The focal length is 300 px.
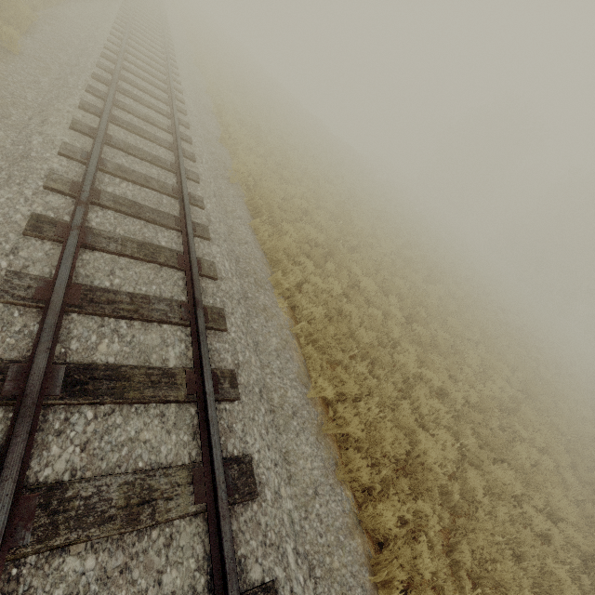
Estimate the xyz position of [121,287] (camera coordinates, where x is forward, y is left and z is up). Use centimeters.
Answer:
(389, 231, 13)

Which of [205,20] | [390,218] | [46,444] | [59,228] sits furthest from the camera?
[205,20]

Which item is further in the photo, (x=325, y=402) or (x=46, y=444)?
(x=325, y=402)

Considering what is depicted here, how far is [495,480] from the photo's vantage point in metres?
6.76

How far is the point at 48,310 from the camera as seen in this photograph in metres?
2.95

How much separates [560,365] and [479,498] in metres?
18.5

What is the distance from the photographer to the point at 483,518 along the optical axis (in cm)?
561

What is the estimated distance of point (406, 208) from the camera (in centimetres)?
2848

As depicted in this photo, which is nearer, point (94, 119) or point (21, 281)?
point (21, 281)

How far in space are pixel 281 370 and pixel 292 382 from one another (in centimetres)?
26

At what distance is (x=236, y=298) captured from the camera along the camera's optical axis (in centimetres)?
516

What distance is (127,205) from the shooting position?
496 centimetres

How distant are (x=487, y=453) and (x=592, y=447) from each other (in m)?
8.28

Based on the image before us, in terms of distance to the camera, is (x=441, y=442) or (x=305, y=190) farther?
(x=305, y=190)

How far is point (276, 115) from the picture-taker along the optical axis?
20141 mm

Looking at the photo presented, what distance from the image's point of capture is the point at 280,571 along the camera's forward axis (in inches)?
111

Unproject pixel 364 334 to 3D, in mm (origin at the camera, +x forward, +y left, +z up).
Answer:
(7285, -1651, -899)

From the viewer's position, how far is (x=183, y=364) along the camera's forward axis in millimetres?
3672

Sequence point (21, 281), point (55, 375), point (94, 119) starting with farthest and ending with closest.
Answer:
point (94, 119)
point (21, 281)
point (55, 375)

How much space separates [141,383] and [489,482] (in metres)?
7.15
